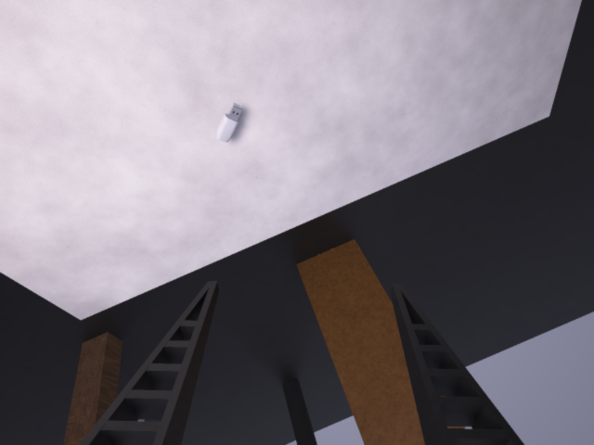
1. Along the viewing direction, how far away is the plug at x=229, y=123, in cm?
About 29.0 cm from the camera.
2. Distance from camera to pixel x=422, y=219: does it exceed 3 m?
No.
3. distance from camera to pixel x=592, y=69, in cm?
The depth is 156.9 cm.
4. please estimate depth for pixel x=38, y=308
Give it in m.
I'd say 1.573 m.
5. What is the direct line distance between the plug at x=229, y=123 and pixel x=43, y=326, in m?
Close to 1.913 m.
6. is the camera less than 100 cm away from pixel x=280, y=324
No.
